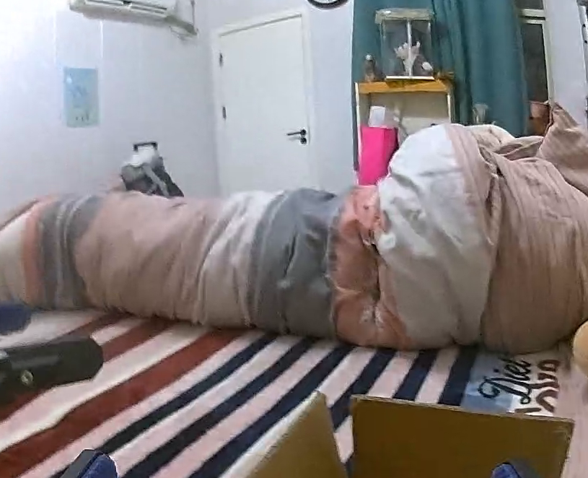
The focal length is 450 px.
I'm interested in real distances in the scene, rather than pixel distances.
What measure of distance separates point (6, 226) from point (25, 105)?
1.753 meters

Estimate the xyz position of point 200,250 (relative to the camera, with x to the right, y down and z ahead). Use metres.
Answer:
(-0.167, 0.019, 0.784)

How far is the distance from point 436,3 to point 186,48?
1.939 metres

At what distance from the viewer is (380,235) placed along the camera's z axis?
65.9 cm

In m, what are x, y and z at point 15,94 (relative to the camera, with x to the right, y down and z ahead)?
(-1.597, -0.935, 2.148)

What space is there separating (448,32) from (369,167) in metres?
1.102

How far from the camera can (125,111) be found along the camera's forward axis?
2889 mm

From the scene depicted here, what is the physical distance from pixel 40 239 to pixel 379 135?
2195 millimetres

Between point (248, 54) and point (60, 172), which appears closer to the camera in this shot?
point (60, 172)

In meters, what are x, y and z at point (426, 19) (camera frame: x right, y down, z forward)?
(0.818, -1.447, 2.533)

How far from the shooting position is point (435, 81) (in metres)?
2.598

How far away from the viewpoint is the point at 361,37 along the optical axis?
9.425 feet

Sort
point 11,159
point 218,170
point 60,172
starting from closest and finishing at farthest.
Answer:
point 11,159 → point 60,172 → point 218,170

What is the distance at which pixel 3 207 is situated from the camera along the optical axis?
2.142 m

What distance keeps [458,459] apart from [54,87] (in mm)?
2894

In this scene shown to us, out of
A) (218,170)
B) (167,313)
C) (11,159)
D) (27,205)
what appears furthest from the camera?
(218,170)

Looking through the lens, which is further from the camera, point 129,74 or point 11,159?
point 129,74

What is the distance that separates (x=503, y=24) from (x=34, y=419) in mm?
3052

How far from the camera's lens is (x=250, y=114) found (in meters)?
3.548

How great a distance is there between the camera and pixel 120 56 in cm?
279.6

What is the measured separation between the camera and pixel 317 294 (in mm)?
710

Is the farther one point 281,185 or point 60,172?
point 281,185

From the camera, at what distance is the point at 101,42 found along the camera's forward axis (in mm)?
2647
